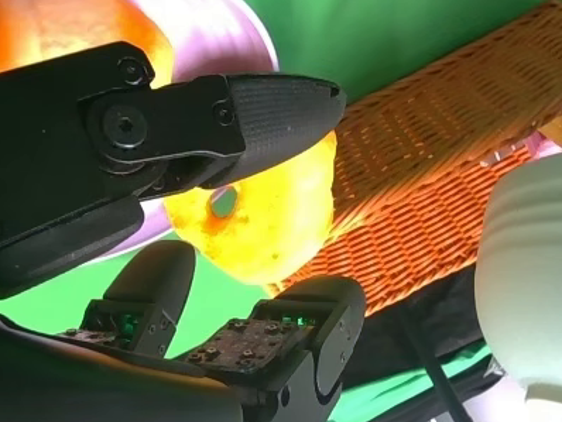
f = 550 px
Would point (x=43, y=191) be more than 14 cm from the camera in this shot? No.
distance from camera to point (x=462, y=158)? (Unit: cm) Point (x=462, y=158) sits about 30.5 cm away.
Depth comparison between point (x=473, y=181) and point (x=119, y=31): which is farther? Point (x=473, y=181), I'd say.
